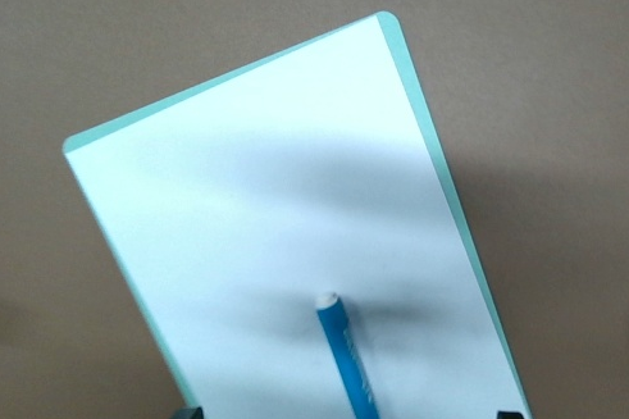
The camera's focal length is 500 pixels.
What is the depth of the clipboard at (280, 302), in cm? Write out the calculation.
Physical size ≈ 22.2 cm
Opposite edges: (161, 350), (468, 228)
Size in the image = √((468 - 161)² + (350 - 228)²) = 330 px
Depth = focal length × physical size / size in the image = 500 × 22.2 / 330 = 33.6 cm
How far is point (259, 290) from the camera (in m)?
0.325
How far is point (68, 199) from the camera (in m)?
0.317
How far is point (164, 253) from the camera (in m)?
0.321
